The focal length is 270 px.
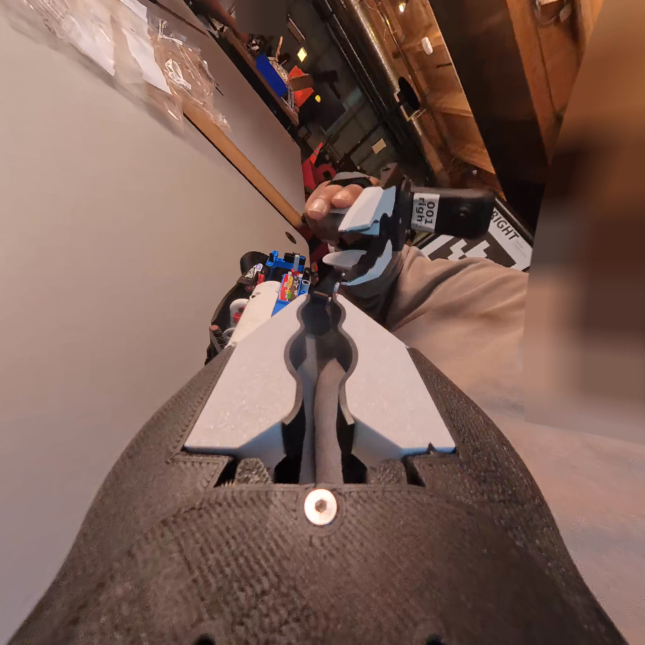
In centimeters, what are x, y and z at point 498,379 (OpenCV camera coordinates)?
(16.2, 5.2, 24.9)

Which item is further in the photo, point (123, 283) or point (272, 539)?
point (123, 283)

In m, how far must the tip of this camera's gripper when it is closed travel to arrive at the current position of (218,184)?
0.452

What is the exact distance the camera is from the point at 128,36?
41.7 centimetres

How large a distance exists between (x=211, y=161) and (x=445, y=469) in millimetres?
624

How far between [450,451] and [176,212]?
39.0 centimetres

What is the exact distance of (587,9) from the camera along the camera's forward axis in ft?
8.497

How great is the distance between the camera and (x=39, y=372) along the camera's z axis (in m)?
0.155

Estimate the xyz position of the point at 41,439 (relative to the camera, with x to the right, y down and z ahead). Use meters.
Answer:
(-0.146, 0.061, 0.140)

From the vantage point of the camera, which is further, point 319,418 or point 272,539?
point 319,418

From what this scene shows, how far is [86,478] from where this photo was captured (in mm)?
146

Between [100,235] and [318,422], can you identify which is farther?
[318,422]

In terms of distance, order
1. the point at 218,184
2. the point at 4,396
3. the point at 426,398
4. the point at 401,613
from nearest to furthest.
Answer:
the point at 401,613 < the point at 426,398 < the point at 4,396 < the point at 218,184

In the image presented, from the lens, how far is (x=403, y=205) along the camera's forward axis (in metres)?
0.276

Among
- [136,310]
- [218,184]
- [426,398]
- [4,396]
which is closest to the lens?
[426,398]

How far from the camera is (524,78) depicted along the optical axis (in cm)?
309.3

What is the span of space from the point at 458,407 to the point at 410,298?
15.12 inches

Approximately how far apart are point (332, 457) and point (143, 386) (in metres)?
0.181

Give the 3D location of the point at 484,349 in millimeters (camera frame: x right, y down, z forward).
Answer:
(169, 28, 283)

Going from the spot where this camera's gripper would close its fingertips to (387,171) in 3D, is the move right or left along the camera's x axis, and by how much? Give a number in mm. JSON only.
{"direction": "right", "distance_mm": 57}

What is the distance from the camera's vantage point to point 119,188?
11.26 inches

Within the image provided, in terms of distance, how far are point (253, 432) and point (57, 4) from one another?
58.3 centimetres

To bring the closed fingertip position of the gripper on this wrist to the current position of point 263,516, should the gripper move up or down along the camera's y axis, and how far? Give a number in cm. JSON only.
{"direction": "down", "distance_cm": 4.9}

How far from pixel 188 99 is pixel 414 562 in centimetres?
63.9

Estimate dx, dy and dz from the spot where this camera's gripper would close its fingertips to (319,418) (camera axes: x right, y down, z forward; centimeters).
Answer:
(-0.3, 12.4, 15.7)

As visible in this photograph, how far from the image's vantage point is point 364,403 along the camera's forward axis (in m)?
0.075

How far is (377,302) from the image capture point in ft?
1.573
